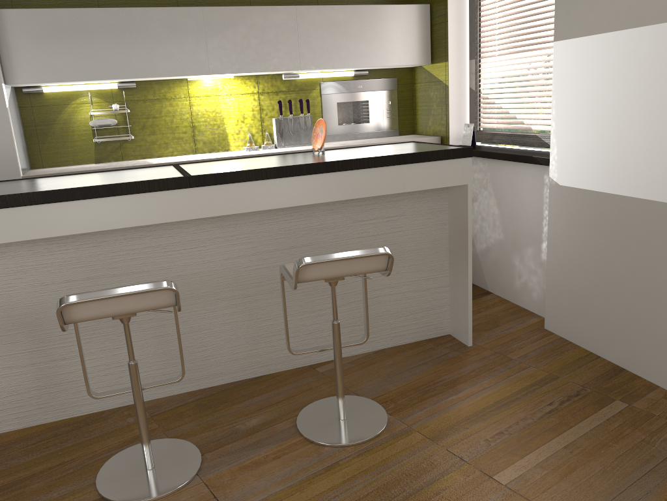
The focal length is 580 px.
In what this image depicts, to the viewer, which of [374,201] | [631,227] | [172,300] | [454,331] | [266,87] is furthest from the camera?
[266,87]

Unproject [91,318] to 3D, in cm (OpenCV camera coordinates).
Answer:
(-84, 23, 200)

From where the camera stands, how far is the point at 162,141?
4.22m

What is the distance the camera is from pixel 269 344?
3.11 meters

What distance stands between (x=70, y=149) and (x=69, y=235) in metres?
1.64

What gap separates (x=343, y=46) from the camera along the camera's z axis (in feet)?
13.8

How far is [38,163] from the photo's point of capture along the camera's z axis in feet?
13.0

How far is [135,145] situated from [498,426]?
311cm

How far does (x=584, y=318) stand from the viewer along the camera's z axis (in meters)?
3.17

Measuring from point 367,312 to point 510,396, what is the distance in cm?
80

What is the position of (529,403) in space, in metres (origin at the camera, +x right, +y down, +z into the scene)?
(0.91, 0.71, 2.69)

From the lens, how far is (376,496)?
214cm

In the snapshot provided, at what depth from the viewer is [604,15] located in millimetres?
2751

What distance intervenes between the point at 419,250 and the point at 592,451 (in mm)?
1391

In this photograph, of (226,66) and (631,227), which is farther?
(226,66)

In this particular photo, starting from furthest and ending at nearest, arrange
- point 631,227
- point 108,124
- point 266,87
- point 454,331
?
point 266,87, point 108,124, point 454,331, point 631,227

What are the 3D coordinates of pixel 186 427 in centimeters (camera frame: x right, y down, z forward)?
(-68, 82, 267)

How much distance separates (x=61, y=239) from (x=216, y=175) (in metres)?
0.77

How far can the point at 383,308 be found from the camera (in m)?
3.31

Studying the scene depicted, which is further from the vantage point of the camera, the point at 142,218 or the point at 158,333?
the point at 158,333

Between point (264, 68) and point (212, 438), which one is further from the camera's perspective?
point (264, 68)

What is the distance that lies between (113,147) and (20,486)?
2.47 meters

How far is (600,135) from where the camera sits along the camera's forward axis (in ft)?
9.44
